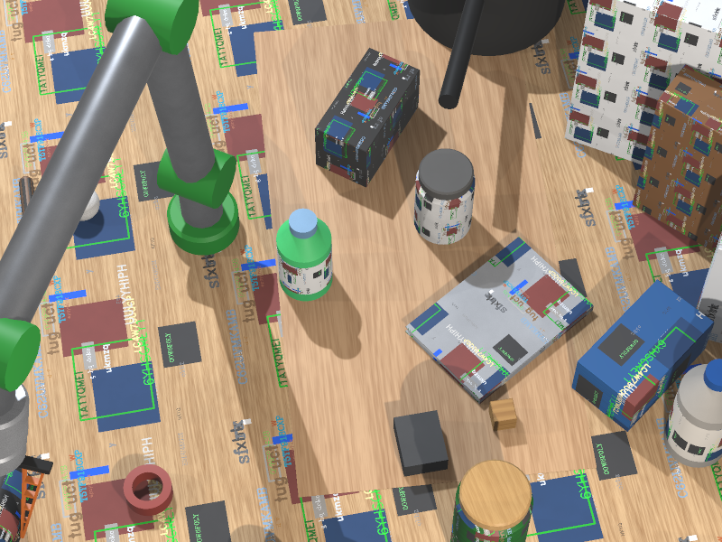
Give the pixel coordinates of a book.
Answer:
(499, 319)

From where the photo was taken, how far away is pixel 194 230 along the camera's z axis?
201.4 cm

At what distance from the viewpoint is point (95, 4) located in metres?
2.215

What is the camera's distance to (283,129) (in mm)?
2123

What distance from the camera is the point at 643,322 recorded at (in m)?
1.924

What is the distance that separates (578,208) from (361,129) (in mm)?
264

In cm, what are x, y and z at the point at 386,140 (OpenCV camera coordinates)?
(2.9, -14.9, 207.4)

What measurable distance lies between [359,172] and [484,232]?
6.17 inches

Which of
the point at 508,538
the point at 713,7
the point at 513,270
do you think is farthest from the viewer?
the point at 513,270

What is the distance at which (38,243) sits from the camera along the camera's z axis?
156.4cm

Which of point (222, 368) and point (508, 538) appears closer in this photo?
point (508, 538)

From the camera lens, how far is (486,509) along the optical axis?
1730 mm

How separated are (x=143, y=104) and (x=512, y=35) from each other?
1.449 ft

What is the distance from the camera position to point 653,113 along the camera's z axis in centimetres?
200.9

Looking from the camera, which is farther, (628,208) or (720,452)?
(628,208)

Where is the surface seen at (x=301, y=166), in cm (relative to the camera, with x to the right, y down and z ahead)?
(-6.8, -12.0, 209.7)

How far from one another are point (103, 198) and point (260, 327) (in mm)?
248

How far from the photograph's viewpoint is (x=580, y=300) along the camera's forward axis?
78.62 inches
